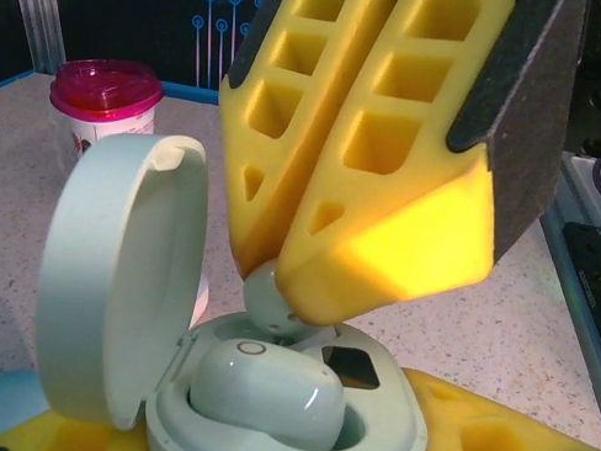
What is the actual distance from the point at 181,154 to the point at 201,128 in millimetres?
543

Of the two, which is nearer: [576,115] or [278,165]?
[278,165]

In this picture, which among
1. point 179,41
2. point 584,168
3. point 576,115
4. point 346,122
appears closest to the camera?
point 346,122

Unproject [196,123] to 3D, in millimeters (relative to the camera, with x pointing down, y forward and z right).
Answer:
(-130, 607, -133)

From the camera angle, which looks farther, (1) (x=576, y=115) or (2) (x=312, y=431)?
(1) (x=576, y=115)

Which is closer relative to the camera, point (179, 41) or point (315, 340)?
point (315, 340)

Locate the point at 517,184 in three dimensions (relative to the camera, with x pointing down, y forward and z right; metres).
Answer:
(-0.007, 0.082, 0.036)

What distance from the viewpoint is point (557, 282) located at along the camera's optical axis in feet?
1.371

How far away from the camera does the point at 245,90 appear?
0.092 m

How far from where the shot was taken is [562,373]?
0.335 meters

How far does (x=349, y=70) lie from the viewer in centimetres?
8.6

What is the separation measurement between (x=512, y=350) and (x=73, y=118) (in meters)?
0.384

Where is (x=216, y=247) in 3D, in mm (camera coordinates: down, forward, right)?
(18, 409, -73)

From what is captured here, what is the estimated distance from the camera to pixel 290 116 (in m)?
0.092

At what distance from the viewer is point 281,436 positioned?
0.187 feet

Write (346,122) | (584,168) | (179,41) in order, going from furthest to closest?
(179,41)
(584,168)
(346,122)

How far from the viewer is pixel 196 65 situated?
0.719 m

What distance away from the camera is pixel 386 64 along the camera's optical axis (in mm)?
78

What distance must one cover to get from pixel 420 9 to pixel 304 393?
6.2cm

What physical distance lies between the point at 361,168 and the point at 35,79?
0.747 metres

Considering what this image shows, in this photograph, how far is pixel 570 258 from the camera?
450mm

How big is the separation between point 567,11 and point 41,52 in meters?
0.833

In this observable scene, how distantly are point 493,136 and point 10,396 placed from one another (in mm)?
273
